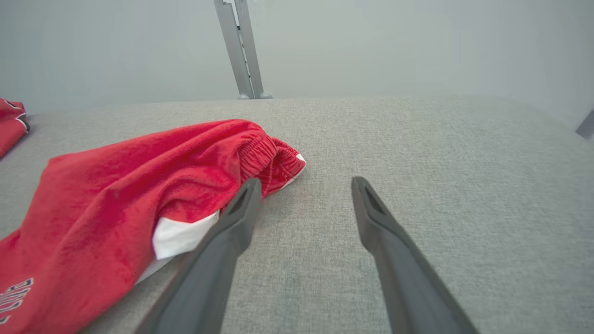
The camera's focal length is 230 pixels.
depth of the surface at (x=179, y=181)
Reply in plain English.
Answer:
14.2 centimetres.
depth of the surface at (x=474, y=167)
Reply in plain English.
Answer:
21.0 centimetres.
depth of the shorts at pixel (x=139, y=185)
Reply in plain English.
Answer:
14.1 centimetres.
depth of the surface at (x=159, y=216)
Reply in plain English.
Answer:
13.9 centimetres.
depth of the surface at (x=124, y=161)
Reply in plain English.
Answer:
15.8 centimetres.
